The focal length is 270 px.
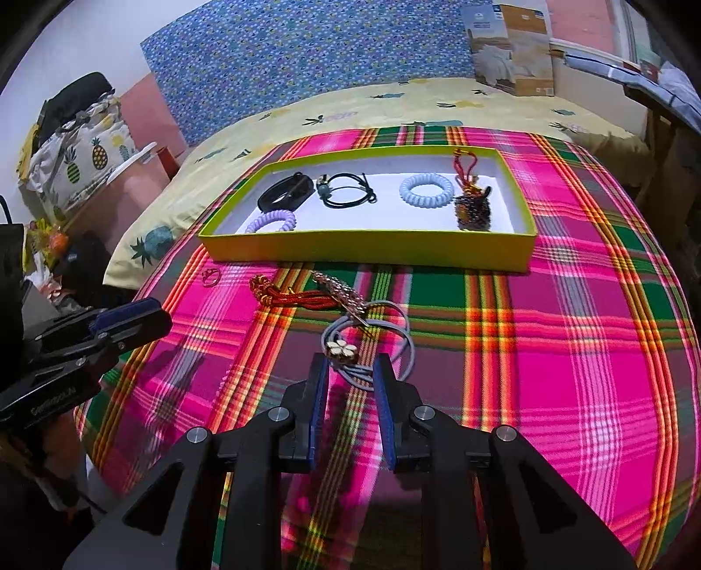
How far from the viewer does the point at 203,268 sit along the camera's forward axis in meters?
0.245

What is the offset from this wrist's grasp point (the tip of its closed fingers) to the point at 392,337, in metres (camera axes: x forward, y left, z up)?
(0.026, -0.024, 0.011)

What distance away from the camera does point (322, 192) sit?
264 millimetres

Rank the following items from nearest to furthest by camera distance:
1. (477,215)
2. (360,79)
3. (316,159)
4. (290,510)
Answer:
1. (290,510)
2. (477,215)
3. (316,159)
4. (360,79)

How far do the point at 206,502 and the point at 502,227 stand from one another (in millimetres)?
241

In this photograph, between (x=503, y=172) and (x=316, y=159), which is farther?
(x=316, y=159)

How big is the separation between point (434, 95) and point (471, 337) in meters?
1.161

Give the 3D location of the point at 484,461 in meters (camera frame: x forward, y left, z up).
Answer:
(0.060, -0.040, -0.049)

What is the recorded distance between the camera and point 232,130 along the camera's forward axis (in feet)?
3.498

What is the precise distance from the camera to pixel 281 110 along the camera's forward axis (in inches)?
42.30

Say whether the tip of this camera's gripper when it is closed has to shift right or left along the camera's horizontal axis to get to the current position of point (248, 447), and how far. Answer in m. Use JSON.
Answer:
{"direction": "left", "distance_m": 0.029}

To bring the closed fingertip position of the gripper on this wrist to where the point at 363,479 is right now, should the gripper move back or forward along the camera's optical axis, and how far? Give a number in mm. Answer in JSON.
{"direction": "back", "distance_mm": 24}

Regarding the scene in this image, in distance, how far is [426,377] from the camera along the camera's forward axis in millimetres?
135

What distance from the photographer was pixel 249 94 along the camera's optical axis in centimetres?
106.5

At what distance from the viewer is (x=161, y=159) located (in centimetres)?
98.5

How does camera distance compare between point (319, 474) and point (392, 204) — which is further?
point (392, 204)

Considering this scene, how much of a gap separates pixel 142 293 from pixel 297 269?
20.4 cm

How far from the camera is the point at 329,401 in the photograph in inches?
5.42

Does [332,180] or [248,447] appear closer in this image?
[248,447]

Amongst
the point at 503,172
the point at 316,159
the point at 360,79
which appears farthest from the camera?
the point at 360,79

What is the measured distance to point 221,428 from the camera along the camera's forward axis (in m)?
0.134

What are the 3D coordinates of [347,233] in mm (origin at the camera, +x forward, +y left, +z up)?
(174, 1, 40)

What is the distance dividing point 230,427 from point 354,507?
3.32 inches

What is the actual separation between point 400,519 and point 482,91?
4.827 ft

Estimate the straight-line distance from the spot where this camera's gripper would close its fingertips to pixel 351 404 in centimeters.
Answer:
2.2

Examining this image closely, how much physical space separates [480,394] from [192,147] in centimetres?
169.6

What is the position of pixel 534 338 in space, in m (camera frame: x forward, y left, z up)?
(0.130, -0.109, -0.026)
